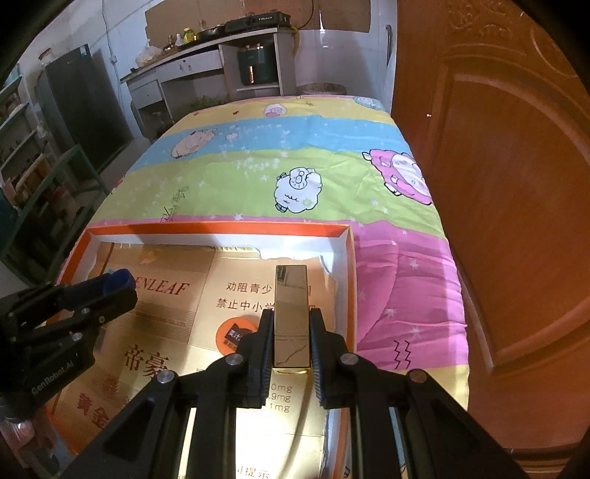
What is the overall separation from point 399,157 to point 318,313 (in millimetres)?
248

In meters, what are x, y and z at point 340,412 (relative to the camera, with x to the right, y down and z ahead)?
(0.026, 0.085, 0.101)

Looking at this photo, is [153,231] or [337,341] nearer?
[337,341]

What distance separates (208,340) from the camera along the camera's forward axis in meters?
0.15

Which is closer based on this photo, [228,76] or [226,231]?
[226,231]

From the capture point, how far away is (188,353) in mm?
140

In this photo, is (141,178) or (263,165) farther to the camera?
(141,178)

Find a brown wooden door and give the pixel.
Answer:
[516,184]

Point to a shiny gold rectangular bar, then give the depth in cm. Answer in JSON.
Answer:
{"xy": [291, 305], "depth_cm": 11.6}

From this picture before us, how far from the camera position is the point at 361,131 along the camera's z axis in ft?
0.97

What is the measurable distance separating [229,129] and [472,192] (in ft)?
1.49

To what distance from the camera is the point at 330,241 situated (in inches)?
6.40

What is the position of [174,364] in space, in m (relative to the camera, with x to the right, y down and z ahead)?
(-0.087, 0.078, 0.136)

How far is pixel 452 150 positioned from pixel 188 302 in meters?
0.49

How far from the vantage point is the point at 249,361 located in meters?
0.08

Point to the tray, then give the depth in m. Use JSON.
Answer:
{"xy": [221, 230], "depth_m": 0.171}

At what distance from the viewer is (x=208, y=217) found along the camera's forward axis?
0.709 feet

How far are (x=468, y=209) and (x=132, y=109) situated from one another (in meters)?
2.34

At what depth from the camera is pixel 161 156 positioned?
1.090 feet

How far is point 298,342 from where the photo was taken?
0.10 meters
